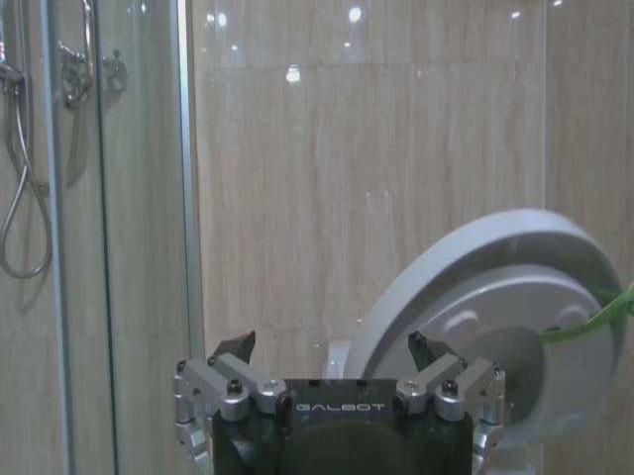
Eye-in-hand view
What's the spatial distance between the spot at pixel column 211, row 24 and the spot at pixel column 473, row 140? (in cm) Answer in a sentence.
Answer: Measured point to point, the spot at pixel column 211, row 24 and the spot at pixel column 473, row 140 are 86.8 centimetres apart.
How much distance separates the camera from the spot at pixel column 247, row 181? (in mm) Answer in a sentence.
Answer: The camera is separated from the spot at pixel column 247, row 181 by 1013 millimetres.
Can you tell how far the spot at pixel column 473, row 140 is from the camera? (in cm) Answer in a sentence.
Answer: Relative to the camera, the spot at pixel column 473, row 140 sits at a depth of 99.9 centimetres.
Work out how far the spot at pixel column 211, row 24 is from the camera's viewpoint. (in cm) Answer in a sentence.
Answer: From where the picture was taken, the spot at pixel column 211, row 24 is about 102.2 centimetres away.
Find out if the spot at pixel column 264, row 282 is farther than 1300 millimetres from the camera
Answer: no
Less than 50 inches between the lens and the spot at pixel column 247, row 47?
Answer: yes
